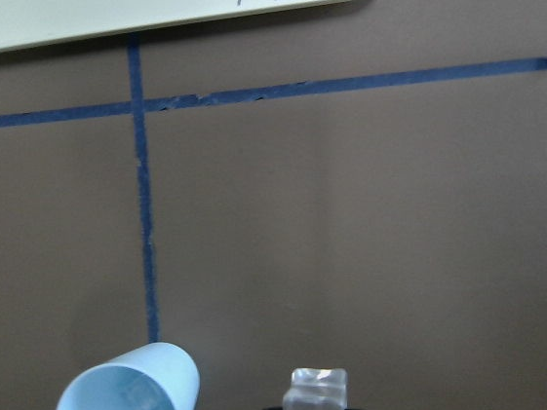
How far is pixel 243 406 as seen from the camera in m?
0.34

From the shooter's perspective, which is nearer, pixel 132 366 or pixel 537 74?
pixel 132 366

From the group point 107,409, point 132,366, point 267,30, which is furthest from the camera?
point 267,30

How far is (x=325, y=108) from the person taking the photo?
0.34 meters

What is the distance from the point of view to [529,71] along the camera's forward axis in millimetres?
327

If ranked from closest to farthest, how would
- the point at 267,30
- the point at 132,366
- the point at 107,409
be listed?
the point at 132,366
the point at 107,409
the point at 267,30

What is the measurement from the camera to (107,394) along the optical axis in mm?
317

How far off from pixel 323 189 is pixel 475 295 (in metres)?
0.13

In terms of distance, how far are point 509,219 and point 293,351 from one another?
186 millimetres

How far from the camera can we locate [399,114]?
1.098ft

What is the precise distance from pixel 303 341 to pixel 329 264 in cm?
6.1

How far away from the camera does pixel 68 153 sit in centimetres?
35.9

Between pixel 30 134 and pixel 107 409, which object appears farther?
pixel 30 134

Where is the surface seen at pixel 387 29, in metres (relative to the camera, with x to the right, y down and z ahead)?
(0.086, -0.132, 0.336)

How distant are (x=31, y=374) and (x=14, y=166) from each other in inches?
6.56

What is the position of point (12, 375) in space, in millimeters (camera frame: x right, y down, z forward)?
(-208, 136, 361)

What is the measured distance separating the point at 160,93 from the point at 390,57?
17.9cm

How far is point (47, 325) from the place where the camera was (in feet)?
1.18

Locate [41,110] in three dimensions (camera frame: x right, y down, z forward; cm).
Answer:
(-18.7, -7.6, 36.1)

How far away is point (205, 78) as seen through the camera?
0.35m

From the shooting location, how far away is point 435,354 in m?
0.33

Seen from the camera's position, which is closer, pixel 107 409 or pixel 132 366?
pixel 132 366

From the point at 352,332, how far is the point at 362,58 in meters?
0.20
